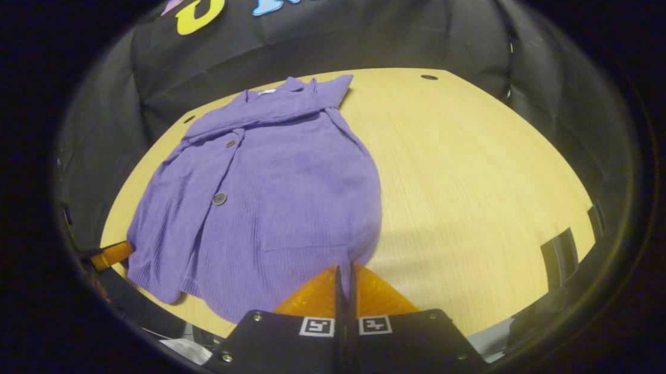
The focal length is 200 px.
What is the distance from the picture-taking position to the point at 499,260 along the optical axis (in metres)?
0.11

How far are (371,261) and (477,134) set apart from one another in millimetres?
268

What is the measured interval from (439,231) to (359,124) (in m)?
0.21

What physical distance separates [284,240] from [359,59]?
2.195 ft

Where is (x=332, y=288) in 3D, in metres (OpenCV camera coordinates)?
(-0.001, 0.071, 0.104)

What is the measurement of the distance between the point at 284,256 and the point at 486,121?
39.0cm

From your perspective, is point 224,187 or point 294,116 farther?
point 294,116

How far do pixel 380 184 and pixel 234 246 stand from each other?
16.1 cm

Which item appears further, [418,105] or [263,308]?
[418,105]

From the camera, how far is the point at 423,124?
0.860ft

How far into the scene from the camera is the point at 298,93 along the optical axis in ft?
1.23

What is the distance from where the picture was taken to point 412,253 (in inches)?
5.47

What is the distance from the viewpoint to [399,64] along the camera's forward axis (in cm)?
52.7

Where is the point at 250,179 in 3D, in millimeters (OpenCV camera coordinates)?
(-100, -10, 217)

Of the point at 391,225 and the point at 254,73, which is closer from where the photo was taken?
the point at 391,225

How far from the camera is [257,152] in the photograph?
254 millimetres

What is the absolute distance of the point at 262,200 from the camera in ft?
0.63

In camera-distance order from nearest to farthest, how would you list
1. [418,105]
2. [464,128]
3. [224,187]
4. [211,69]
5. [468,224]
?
1. [468,224]
2. [224,187]
3. [464,128]
4. [418,105]
5. [211,69]

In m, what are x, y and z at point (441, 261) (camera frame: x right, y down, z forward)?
(0.087, 0.070, 0.128)

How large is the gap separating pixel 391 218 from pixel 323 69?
639mm

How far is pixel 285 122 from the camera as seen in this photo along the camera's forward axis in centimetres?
30.2

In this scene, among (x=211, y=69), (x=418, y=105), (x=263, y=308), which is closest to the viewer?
(x=263, y=308)

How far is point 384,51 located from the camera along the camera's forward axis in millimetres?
487
